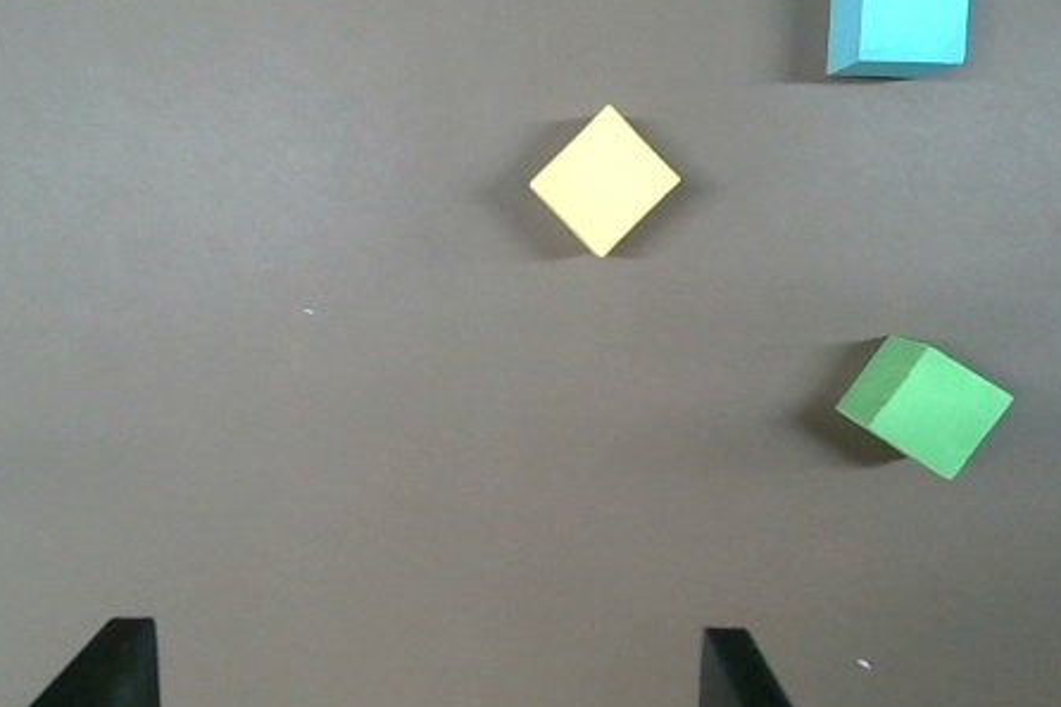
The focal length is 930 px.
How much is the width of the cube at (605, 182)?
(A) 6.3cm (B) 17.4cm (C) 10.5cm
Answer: A
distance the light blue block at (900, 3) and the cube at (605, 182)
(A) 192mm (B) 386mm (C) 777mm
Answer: A
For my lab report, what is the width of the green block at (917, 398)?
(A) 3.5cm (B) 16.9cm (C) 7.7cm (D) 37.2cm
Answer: C
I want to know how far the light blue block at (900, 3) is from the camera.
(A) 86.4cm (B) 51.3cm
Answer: B
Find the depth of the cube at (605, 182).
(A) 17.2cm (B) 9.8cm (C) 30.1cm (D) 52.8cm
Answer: D
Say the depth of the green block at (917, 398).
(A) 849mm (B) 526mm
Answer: B
